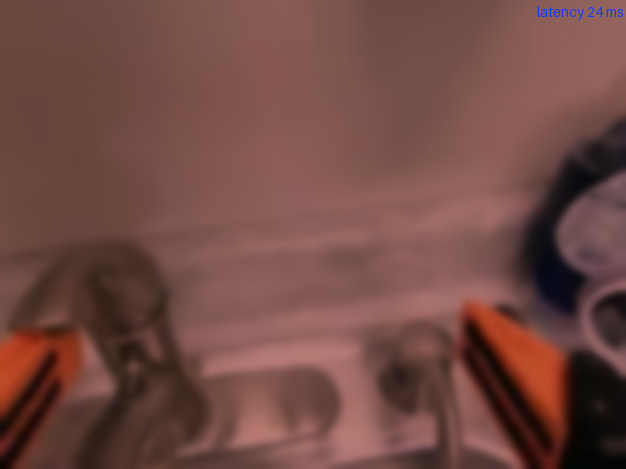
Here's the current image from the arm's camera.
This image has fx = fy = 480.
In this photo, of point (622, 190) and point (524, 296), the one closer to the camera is point (622, 190).
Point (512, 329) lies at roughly 161 millimeters from the camera.
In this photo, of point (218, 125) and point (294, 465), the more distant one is point (294, 465).
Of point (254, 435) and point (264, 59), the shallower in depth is point (264, 59).
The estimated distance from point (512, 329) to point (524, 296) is 330 millimeters.
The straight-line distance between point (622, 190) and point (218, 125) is 268 millimeters.
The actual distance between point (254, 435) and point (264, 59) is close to 269 millimeters.
